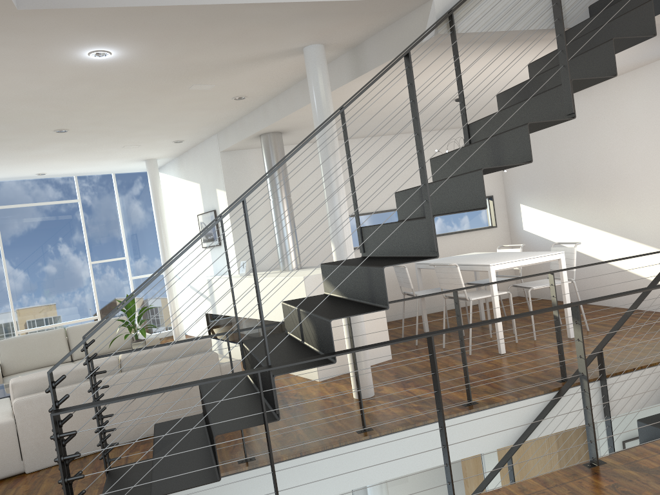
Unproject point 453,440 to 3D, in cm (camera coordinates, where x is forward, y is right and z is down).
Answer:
(335, 72, 104)

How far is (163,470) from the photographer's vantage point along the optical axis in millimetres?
2234

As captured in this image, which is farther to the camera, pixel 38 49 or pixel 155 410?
pixel 155 410

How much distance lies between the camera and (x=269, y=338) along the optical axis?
2948 millimetres

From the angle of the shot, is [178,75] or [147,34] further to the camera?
[178,75]

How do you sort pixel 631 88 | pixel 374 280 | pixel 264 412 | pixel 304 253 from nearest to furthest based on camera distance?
1. pixel 264 412
2. pixel 374 280
3. pixel 631 88
4. pixel 304 253

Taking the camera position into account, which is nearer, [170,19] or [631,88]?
[170,19]

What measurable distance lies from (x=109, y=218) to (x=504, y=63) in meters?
5.82

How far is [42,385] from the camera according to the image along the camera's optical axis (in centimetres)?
351

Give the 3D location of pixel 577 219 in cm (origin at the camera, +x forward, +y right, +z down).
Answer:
(608, 263, -46)

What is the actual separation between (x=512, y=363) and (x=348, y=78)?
241cm

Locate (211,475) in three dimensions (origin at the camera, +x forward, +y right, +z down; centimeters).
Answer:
(212, -44, 79)

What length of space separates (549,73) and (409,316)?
4279mm

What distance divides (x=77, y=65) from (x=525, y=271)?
5505 millimetres

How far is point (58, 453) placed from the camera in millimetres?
1856

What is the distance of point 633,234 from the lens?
5.38 meters

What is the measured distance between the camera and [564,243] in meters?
5.15

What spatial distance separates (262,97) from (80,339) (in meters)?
3.22

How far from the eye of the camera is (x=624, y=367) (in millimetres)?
3769

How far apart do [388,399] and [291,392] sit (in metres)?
0.86

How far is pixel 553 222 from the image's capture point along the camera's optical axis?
645 centimetres

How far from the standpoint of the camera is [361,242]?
10.3 ft

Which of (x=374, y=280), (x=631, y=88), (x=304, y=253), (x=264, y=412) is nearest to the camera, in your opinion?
(x=264, y=412)
